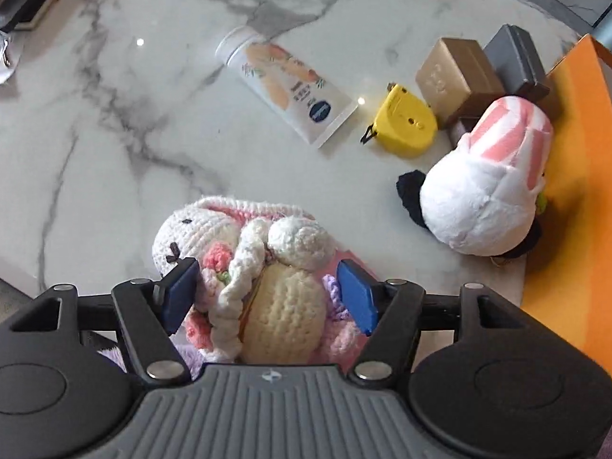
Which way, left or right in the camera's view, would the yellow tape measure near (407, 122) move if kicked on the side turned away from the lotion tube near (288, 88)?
left

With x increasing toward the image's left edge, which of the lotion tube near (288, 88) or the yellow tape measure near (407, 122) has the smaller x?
the yellow tape measure

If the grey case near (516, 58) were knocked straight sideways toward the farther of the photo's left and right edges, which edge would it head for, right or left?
left

